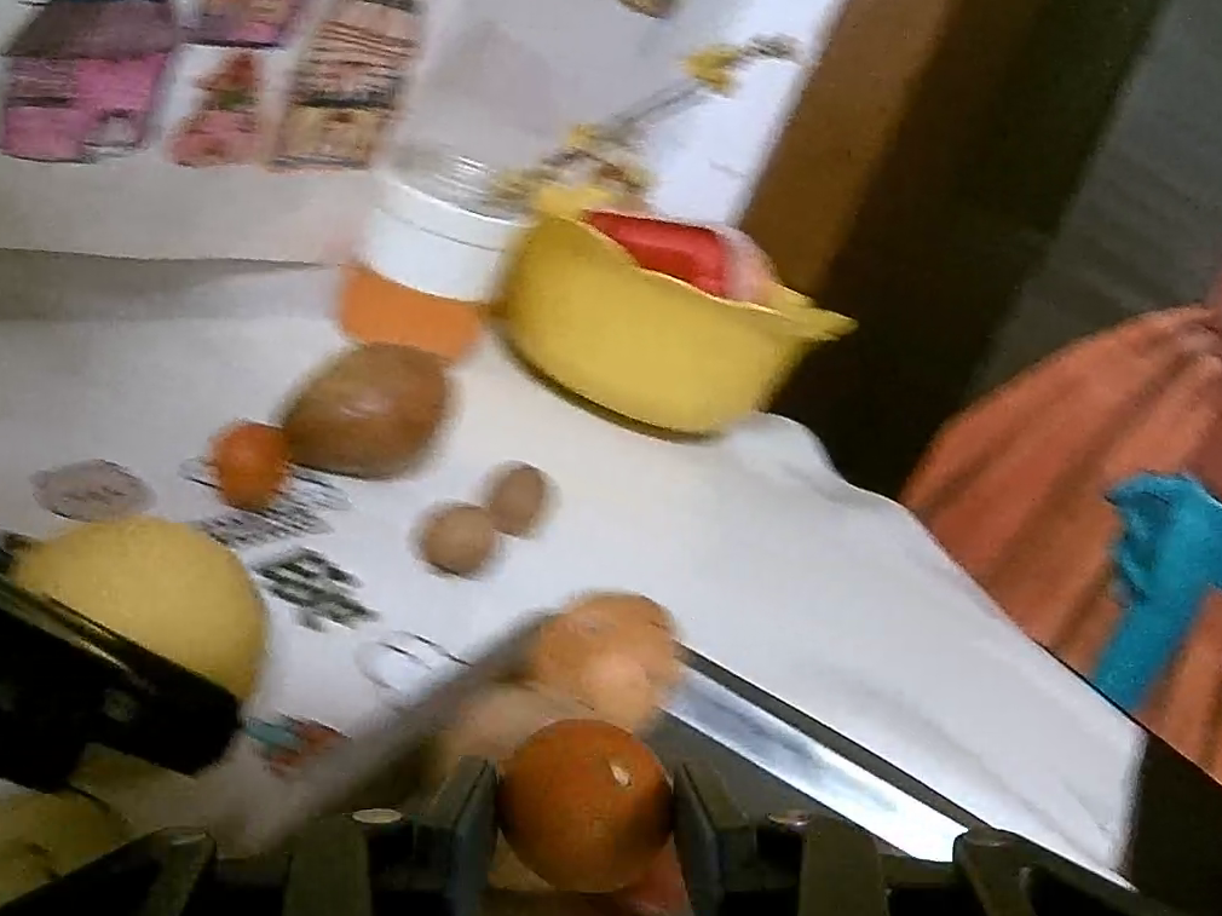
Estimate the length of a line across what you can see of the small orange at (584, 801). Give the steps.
Real size ≈ 3.0 cm
Opposite edges: (584, 718), (584, 893)
Apparent size = 893 - 718 = 175 px
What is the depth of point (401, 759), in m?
0.226
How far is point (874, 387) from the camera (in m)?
0.817
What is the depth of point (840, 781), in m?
0.292
